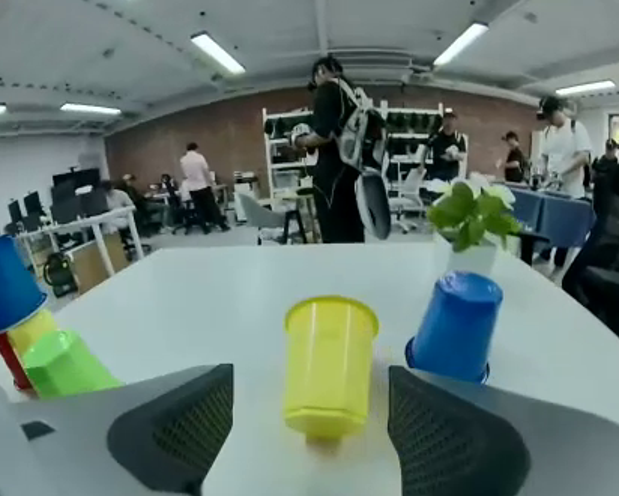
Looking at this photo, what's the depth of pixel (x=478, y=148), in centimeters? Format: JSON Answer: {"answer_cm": 349.4}
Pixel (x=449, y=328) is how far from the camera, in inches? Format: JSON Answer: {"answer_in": 5.6}
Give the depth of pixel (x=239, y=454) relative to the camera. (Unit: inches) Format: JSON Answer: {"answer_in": 4.3}
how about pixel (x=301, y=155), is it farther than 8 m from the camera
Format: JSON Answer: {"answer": false}
